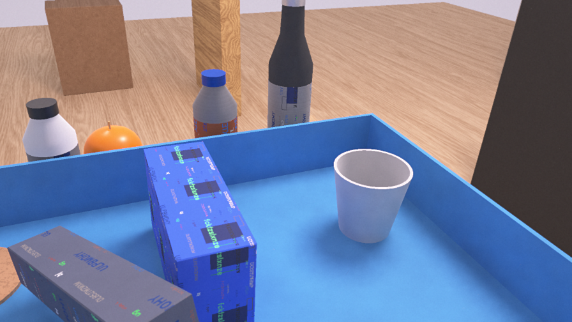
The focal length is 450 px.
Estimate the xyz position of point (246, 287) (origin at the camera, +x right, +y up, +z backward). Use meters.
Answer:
(-0.031, -0.100, -0.358)

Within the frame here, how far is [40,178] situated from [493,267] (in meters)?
0.48

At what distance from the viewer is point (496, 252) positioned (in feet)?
1.48

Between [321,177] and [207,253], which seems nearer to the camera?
[207,253]

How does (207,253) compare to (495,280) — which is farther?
(495,280)

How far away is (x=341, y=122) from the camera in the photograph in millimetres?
611

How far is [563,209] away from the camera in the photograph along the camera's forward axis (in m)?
1.62

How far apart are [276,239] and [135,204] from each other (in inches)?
7.16

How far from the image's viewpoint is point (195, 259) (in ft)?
1.07

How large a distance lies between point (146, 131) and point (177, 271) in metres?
2.20

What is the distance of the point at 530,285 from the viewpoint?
418 millimetres

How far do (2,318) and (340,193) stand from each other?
332 millimetres

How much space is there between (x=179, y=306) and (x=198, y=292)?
0.08 m

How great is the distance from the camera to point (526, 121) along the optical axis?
5.571 feet

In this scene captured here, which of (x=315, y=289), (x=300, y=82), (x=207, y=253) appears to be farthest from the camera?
(x=300, y=82)

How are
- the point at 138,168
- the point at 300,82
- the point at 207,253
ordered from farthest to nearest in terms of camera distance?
the point at 300,82 → the point at 138,168 → the point at 207,253

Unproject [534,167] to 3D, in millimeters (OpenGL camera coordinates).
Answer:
(933, -25, -1703)

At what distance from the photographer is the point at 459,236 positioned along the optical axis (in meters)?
0.50

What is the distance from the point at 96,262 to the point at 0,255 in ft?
0.65

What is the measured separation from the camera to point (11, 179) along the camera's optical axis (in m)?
0.48

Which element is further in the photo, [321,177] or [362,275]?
[321,177]

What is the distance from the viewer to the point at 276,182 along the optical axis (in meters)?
0.60

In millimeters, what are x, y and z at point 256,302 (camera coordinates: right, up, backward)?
(-27, -131, -419)
